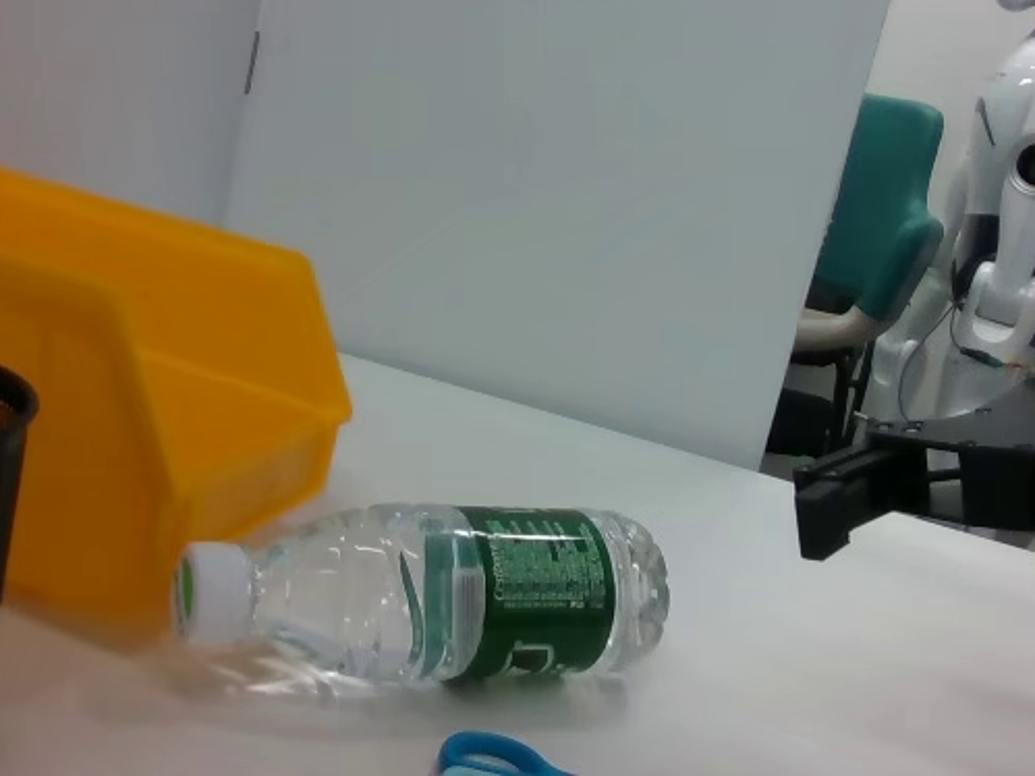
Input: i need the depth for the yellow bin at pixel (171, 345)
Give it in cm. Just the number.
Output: 54.6
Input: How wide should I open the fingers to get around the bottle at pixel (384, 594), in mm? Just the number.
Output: 57
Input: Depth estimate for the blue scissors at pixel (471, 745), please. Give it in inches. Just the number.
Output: 15.8
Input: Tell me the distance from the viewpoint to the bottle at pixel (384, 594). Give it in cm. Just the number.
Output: 41.4
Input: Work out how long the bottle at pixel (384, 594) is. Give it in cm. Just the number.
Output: 17.9
